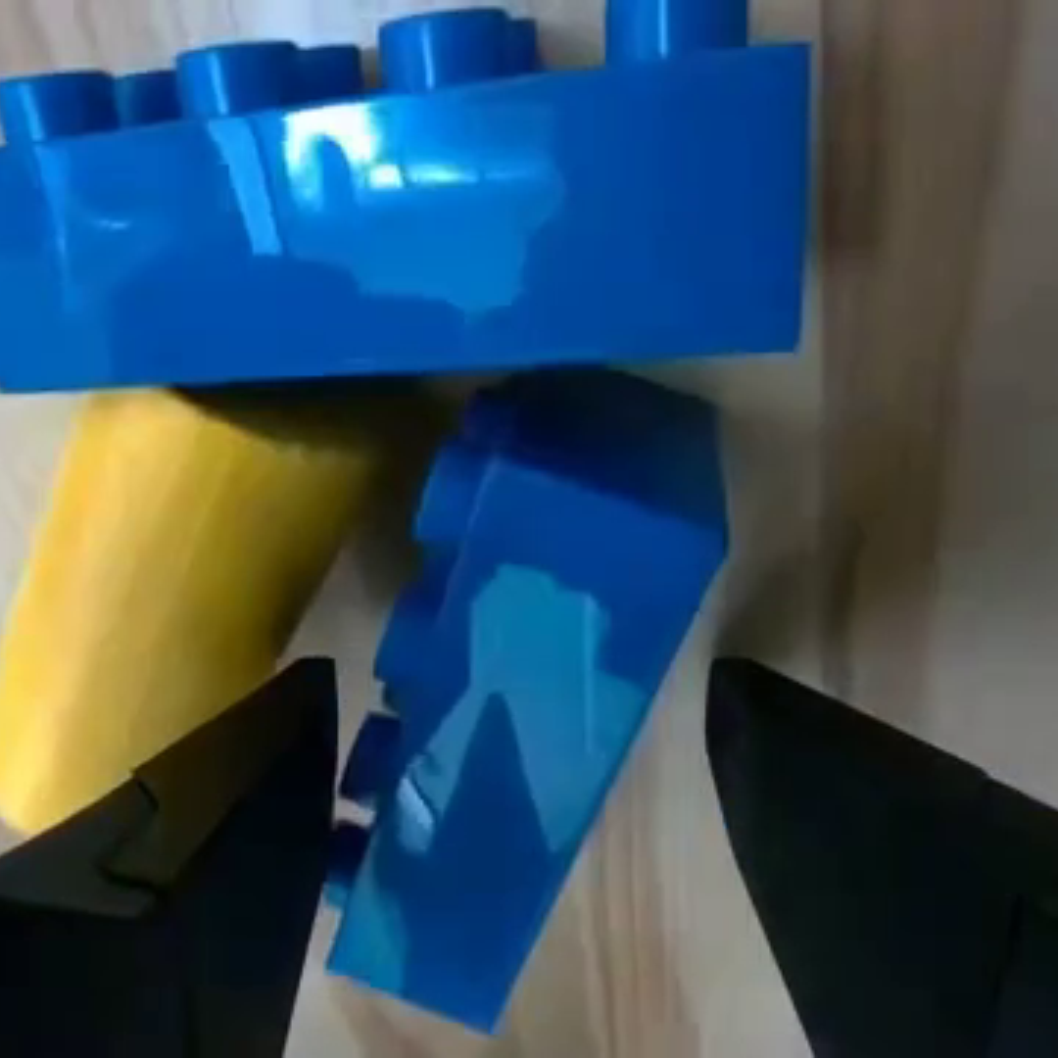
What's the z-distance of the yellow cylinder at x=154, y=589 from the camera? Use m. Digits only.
0.085
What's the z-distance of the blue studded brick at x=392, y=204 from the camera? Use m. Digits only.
0.062
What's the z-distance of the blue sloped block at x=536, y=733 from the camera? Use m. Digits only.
0.083
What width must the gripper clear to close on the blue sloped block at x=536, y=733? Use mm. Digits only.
23
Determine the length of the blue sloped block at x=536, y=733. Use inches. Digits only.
2.6
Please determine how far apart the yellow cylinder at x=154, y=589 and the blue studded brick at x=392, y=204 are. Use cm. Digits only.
4.1
